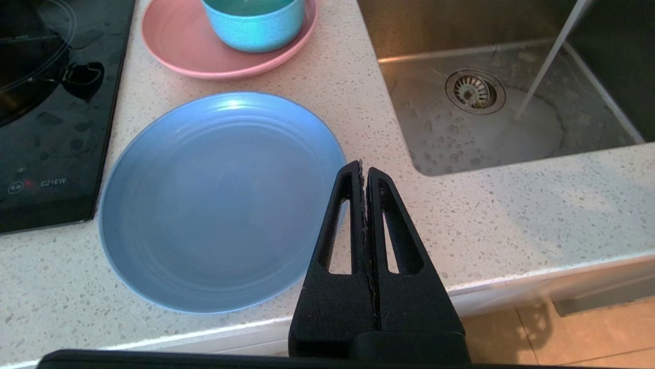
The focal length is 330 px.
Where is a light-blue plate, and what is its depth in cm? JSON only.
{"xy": [217, 191], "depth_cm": 30.1}
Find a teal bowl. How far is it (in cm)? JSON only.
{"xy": [256, 24], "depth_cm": 33.9}
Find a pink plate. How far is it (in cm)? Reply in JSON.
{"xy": [185, 45], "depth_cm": 39.1}
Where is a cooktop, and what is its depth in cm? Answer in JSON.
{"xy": [62, 35], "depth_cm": 40.1}
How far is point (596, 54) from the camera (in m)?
0.667
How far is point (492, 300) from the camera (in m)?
0.309
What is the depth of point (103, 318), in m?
0.256
